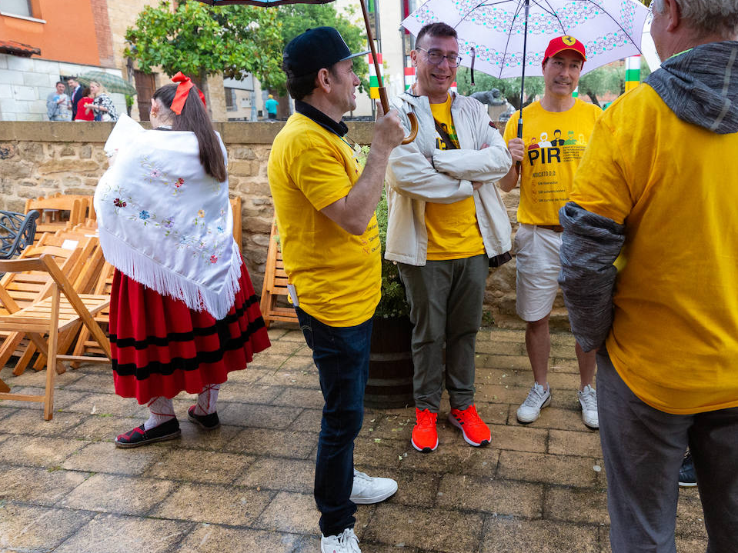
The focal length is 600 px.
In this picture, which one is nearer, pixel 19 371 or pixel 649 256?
pixel 649 256

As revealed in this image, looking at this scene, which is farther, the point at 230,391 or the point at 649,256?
the point at 230,391

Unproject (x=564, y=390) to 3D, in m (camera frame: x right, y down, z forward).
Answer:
(1.20, 0.70, 3.63)

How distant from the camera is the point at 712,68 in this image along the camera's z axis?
1199 millimetres

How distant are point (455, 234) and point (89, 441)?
2.25m

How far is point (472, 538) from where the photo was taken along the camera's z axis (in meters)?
2.39

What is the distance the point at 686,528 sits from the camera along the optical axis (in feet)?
7.68

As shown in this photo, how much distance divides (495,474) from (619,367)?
1476mm

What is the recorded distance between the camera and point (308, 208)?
6.63ft

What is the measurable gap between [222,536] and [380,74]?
1.91 metres

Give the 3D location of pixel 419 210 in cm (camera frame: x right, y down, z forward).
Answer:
(24, -32, 286)

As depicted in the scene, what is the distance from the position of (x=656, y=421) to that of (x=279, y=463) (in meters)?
2.04

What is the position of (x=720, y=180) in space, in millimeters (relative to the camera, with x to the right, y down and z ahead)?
(754, -206, 1228)

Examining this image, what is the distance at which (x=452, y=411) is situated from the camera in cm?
324

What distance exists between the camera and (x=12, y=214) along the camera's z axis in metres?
5.41

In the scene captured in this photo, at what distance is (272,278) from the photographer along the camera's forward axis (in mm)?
4853

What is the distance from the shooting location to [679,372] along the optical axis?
1.35m

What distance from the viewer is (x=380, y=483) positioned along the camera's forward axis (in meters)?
2.70

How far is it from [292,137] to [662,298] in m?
1.21

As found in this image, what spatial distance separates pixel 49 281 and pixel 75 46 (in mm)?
16892

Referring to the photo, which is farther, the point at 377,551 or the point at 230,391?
the point at 230,391

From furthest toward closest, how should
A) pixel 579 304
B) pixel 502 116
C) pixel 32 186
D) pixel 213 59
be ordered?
pixel 213 59 → pixel 32 186 → pixel 502 116 → pixel 579 304

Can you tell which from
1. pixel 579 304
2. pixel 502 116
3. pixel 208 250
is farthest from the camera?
pixel 502 116
